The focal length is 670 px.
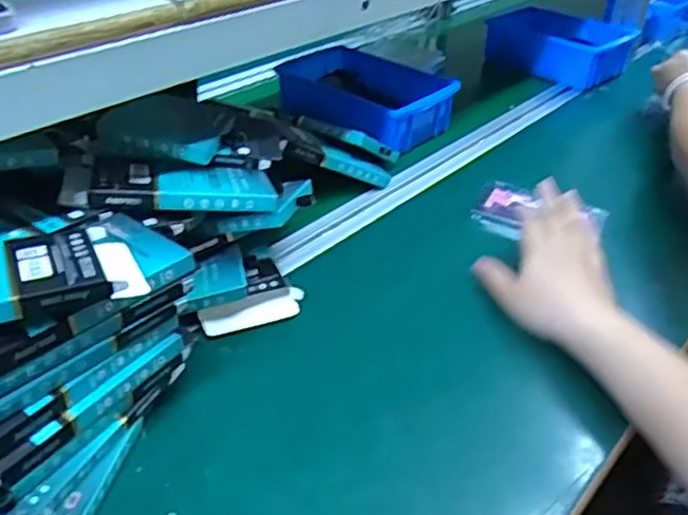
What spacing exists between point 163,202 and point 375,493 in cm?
24.8

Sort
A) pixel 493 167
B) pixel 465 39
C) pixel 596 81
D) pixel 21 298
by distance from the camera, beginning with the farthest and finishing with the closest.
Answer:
pixel 465 39
pixel 596 81
pixel 493 167
pixel 21 298

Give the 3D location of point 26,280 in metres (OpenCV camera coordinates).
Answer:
(-0.166, 0.012, 0.354)

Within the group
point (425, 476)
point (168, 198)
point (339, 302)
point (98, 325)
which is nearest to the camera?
point (98, 325)

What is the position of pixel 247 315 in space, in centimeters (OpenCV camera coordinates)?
(-7.6, 4.5, 53.1)

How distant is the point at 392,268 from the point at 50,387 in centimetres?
31.8

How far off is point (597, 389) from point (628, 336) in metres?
0.043

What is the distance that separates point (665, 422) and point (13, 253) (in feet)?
1.334

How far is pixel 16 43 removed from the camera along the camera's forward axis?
14.88 inches

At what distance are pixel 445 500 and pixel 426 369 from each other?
104mm

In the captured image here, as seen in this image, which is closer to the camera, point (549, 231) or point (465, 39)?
point (549, 231)

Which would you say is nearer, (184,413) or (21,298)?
(21,298)

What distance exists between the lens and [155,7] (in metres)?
0.433

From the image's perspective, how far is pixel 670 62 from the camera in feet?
2.656

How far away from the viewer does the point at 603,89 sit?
3.107 ft

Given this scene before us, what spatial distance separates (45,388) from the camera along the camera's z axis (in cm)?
37.4

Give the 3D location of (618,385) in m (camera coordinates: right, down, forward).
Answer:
(0.188, 0.088, 0.459)

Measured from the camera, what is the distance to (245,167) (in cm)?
55.3

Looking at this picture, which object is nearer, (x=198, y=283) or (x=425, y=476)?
(x=425, y=476)

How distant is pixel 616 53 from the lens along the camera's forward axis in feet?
3.137

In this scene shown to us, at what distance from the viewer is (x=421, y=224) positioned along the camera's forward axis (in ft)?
2.251

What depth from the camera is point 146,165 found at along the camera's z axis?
52.1 cm

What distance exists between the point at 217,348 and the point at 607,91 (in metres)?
0.715
